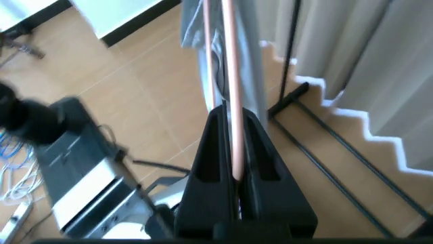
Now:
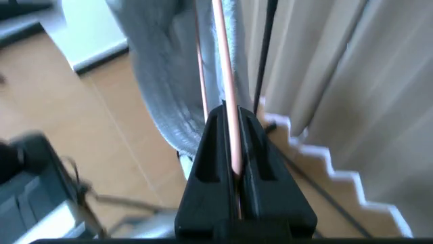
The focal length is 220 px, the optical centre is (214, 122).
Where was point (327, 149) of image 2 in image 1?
[365, 113]
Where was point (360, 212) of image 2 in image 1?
[399, 174]
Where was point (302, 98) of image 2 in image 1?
[339, 56]
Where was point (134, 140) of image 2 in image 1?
[163, 107]
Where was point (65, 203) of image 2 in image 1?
[104, 160]
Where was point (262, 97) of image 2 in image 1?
[293, 59]
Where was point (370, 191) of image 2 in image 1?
[412, 158]
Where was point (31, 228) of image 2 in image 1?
[78, 182]
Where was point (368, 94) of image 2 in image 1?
[422, 45]
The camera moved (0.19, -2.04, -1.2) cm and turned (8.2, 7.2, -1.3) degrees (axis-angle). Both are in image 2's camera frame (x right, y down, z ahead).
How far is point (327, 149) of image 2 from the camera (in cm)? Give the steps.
Same point in image 1: (365, 113)
Lens distortion: small
With the camera's turn undone = (365, 113) rotated by (-8.2, -7.2, 1.3) degrees = (328, 147)
Parallax in y = 147 - 149 = -2 px, too small to triangulate
Estimated depth ≈ 111.6 cm
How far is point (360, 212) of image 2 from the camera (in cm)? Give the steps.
Same point in image 1: (399, 174)
Lens distortion: small
With the camera's turn undone = (399, 174) rotated by (-8.2, -7.2, 1.3) degrees = (361, 206)
Parallax in y = 206 - 212 = -6 px, too small to triangulate
Estimated depth ≈ 95.3 cm
